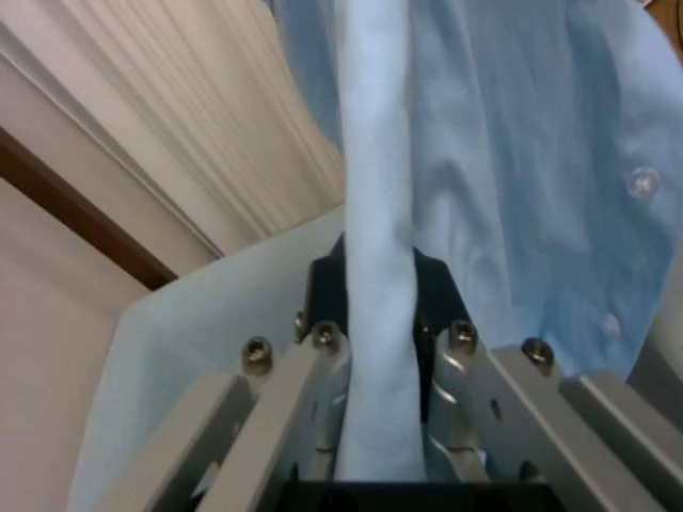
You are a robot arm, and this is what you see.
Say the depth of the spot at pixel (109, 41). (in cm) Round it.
roughly 79 centimeters
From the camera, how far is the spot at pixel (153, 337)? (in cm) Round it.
roughly 59 centimeters
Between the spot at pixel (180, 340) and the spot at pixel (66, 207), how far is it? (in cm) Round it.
roughly 24 centimeters
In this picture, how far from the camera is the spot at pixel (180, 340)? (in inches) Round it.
roughly 23 inches
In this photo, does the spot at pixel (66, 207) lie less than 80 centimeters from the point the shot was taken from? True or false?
true
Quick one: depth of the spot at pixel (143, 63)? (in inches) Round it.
roughly 33 inches
